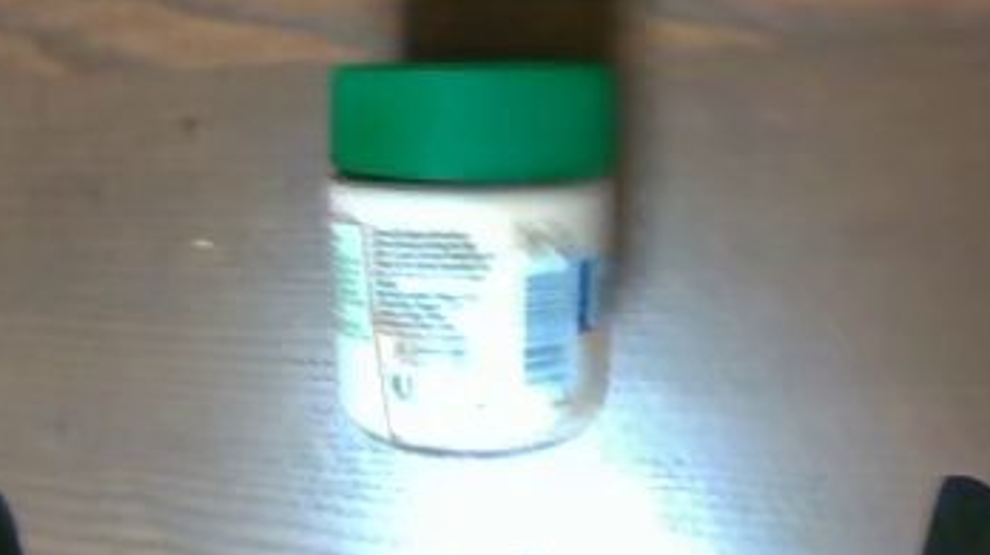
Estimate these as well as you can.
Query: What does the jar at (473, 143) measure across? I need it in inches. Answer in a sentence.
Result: Side to side, the width of the jar at (473, 143) is about 2.3 inches.
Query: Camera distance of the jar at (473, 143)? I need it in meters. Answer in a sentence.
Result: The depth of the jar at (473, 143) is 0.185 meters.
